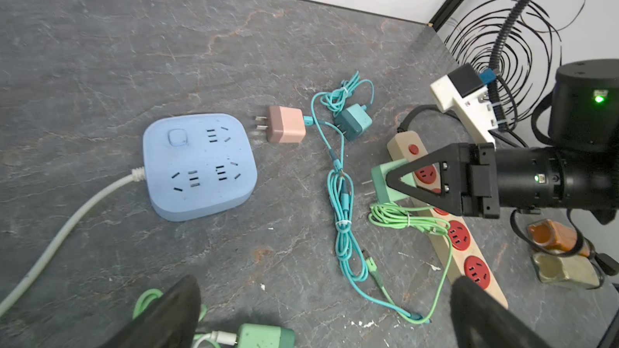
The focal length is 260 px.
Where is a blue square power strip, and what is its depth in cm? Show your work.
Pixel: (198, 157)
Opposite edges: (190, 115), (208, 214)
Size in the image = sqrt((208 - 190)^2 + (214 - 115)^2) = 101 px
Physical size: about 10.0 cm
Distance = focal length * physical size / size in the image = 260 * 10.0 / 101 = 25.7 cm
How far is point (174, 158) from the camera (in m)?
0.25
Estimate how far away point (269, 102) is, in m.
0.37
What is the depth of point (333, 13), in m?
0.57
